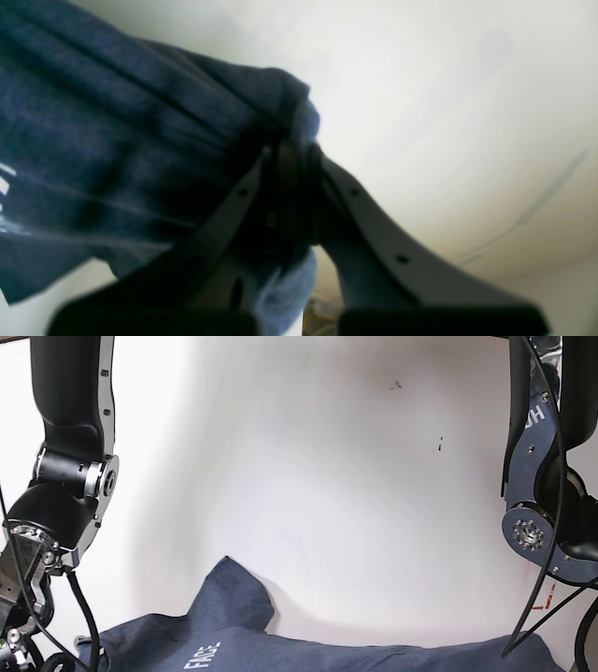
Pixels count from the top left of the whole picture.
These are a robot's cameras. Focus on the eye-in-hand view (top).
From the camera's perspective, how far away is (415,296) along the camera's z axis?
0.048 meters
